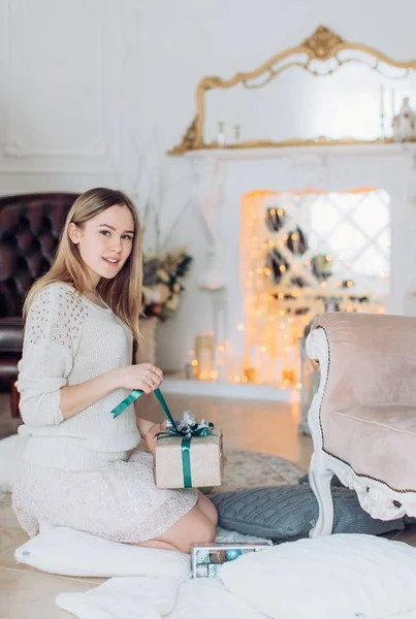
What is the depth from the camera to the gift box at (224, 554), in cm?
220.5
